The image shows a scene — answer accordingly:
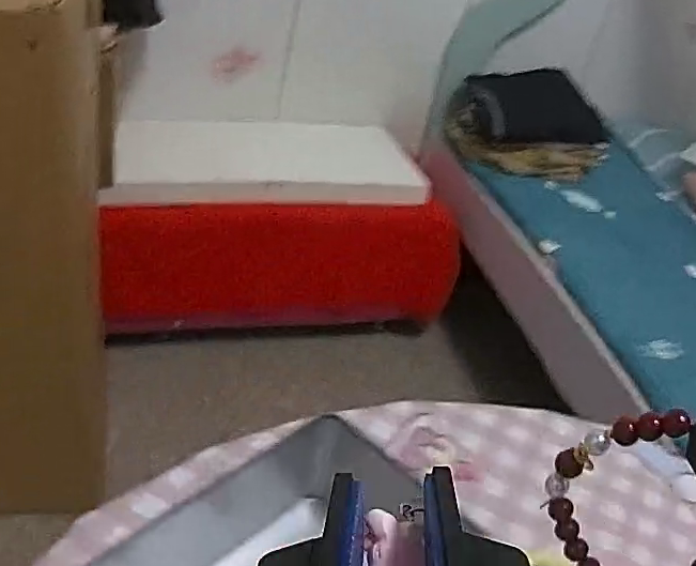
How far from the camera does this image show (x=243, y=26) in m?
1.361

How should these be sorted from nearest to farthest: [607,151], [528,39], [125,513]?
[125,513], [528,39], [607,151]

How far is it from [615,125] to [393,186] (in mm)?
829

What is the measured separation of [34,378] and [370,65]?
1025 millimetres

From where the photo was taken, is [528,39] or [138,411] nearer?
[138,411]

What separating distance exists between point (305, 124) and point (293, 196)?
314 mm

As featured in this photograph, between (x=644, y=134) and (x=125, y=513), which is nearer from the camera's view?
(x=125, y=513)

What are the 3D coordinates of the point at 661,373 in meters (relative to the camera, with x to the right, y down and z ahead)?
(0.485, 0.135, 0.938)

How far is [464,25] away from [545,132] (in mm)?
330

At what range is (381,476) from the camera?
28.3 centimetres

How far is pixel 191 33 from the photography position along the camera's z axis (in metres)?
1.336

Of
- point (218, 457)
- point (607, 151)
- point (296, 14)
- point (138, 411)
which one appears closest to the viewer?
point (218, 457)

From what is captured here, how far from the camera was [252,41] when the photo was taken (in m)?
1.387

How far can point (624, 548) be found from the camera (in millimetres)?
331

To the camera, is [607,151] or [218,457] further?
[607,151]

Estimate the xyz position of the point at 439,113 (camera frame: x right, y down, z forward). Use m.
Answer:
(0.219, -0.414, 1.567)

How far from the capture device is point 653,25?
1581 millimetres

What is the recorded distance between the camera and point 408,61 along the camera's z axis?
1.512m

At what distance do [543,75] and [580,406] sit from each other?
815mm

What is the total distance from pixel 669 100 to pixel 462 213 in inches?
33.16

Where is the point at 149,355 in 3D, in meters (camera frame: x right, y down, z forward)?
(-0.426, 0.150, 1.364)

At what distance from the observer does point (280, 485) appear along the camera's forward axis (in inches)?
11.56

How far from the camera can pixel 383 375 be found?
1.452 meters
